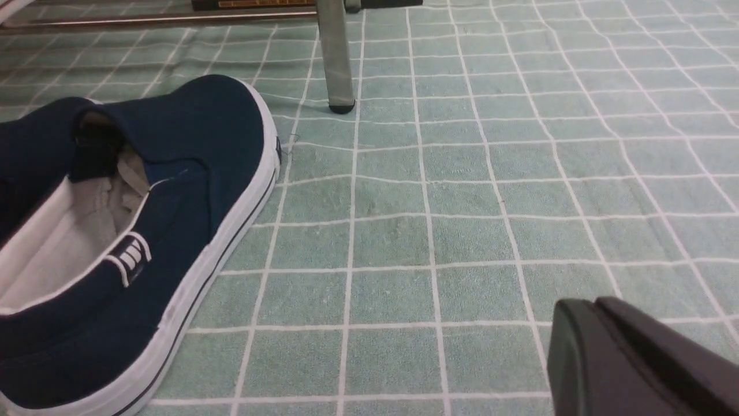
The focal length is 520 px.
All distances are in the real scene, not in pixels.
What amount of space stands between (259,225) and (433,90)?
0.201m

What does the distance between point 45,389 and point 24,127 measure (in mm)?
171

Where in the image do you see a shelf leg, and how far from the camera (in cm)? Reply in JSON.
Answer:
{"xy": [335, 58], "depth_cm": 38.9}

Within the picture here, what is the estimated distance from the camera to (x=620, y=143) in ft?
1.219

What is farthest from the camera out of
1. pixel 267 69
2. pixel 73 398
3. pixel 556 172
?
pixel 267 69

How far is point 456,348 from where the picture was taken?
25.6 cm

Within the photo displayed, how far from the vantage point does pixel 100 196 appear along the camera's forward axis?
292 mm

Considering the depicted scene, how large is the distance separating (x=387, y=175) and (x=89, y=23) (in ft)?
1.386

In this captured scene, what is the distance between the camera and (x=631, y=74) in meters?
0.441

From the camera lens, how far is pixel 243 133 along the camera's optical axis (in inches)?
13.24

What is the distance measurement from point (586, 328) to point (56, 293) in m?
0.191

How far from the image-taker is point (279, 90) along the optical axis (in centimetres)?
46.0

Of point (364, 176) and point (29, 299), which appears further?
point (364, 176)

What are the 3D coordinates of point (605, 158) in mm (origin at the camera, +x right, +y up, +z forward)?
(162, 37, 360)

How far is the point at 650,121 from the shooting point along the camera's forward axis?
388 millimetres

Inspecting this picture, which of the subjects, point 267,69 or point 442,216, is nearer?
point 442,216

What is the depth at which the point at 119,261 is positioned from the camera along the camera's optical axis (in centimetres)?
22.6

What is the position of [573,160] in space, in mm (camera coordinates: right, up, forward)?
(140, 36, 361)
